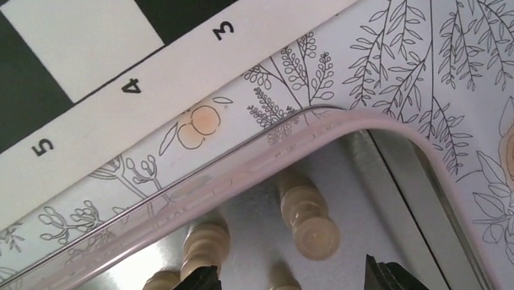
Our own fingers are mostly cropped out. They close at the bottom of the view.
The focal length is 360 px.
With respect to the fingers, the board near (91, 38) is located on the left.
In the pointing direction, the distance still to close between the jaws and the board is 0.052 m.
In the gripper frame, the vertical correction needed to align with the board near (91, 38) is 0.056 m up.
